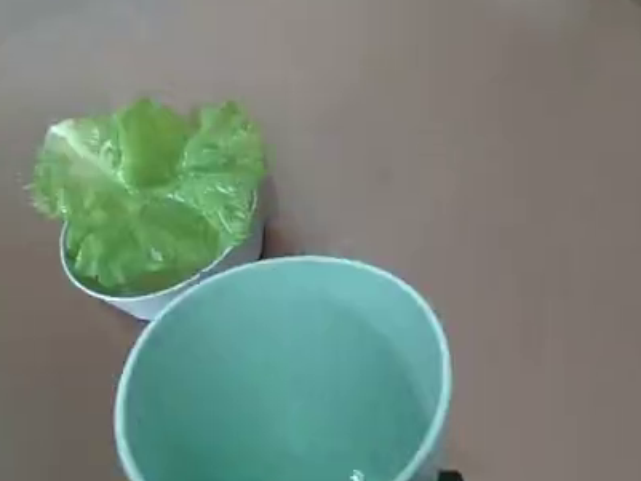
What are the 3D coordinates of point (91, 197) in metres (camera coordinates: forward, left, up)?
(0.368, 0.133, 0.025)

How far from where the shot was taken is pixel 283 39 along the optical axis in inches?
20.16

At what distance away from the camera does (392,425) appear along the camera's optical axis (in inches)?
6.43

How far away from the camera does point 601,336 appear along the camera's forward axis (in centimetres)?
29.5

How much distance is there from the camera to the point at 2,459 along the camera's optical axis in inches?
13.12

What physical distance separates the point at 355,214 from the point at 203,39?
0.833 ft

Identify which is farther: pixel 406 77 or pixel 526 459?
pixel 406 77

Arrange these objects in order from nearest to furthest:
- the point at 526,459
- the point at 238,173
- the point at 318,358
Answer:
the point at 318,358, the point at 526,459, the point at 238,173

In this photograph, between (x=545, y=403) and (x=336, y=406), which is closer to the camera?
(x=336, y=406)

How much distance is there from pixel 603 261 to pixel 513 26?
0.21 metres

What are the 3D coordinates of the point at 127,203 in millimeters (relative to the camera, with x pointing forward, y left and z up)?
(360, 111, 21)

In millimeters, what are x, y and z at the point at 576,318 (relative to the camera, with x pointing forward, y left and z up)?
(303, -128, -39)

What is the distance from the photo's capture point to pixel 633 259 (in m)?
0.32

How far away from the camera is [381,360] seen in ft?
0.51

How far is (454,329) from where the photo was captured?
0.32 m

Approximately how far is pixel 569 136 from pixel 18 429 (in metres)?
0.36

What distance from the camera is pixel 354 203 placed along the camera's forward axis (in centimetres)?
38.6

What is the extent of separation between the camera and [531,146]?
380 mm

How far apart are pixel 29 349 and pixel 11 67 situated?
32.7 cm

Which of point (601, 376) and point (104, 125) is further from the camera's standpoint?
point (104, 125)

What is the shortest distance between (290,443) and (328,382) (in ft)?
0.09

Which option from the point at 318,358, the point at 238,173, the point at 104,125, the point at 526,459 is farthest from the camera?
the point at 104,125

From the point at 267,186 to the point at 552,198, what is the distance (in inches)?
7.04
